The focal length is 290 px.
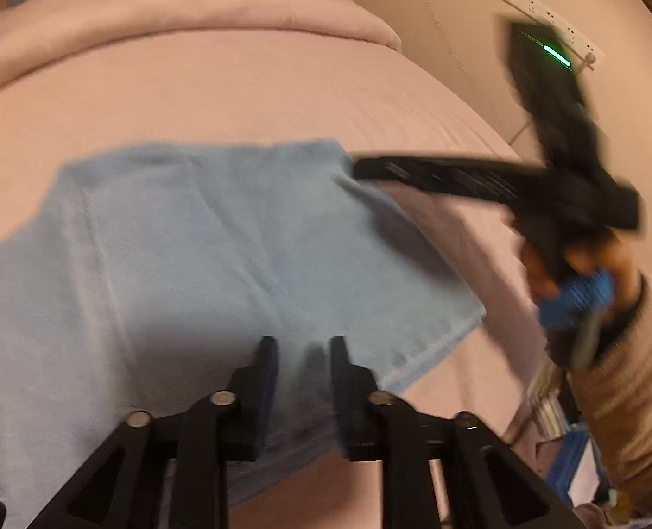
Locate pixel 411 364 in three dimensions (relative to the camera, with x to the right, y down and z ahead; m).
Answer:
(0.050, 0.057, 0.154)

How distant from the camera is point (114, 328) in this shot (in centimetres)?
10.6

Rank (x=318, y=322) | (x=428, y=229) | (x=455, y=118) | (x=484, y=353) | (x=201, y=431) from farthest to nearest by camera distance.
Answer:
(x=455, y=118) → (x=428, y=229) → (x=484, y=353) → (x=318, y=322) → (x=201, y=431)

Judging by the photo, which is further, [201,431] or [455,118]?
[455,118]

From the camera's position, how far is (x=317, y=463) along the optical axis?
116mm

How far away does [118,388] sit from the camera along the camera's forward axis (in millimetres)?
94

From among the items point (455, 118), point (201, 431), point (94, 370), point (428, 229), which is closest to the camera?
point (201, 431)

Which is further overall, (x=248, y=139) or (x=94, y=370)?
(x=248, y=139)

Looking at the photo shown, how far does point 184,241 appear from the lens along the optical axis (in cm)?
14.0

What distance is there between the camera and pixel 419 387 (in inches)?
6.17

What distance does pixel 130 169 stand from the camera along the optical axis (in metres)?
0.147

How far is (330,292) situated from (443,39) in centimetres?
107.0

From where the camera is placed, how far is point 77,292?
10.4 cm

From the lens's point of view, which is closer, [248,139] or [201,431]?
[201,431]

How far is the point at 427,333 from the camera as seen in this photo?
16.9 cm

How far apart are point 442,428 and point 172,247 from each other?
144 mm

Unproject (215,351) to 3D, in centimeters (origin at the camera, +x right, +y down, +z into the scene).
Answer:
(-4.9, 3.9, 11.9)

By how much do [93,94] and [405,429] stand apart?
14.35 inches

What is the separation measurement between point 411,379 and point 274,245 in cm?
10.9

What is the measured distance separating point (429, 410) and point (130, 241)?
19.7 centimetres

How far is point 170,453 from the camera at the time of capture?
0.059 m

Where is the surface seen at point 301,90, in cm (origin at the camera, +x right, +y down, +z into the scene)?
(-2.5, -20.0, 28.7)

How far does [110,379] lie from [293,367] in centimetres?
8.7
